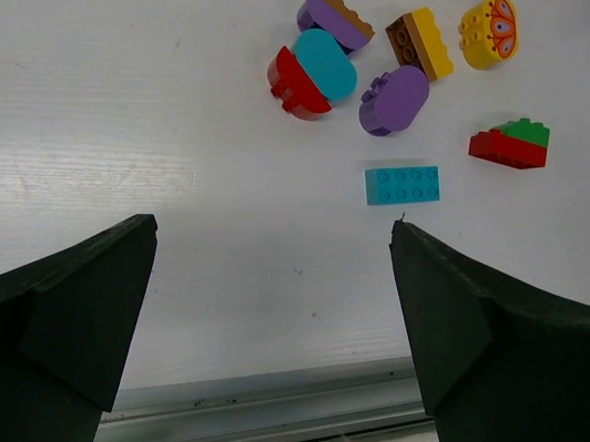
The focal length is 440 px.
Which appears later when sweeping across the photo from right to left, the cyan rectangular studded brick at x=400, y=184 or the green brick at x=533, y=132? the cyan rectangular studded brick
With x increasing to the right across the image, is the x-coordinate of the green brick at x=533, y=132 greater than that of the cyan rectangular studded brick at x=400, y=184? yes
